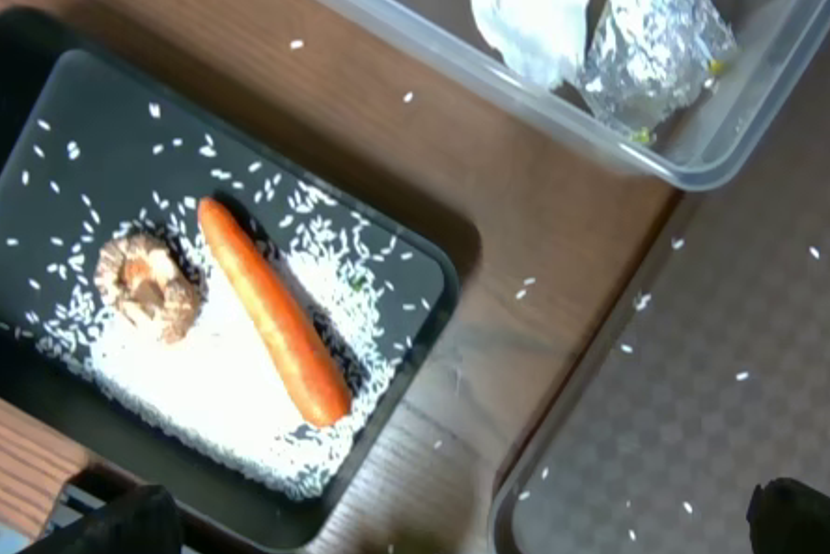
### How far forward is the black tray near (407, 260), measured from the fingertips along where the gripper points (centimetres)? Just the number.
24.5

### I need the distance from the fingertips to the carrot near (269, 327). (in centimetres) Just the number.
25.7

### Is the arm lined up on the black tray near (407, 260), give or take 4.4 cm?
Nope

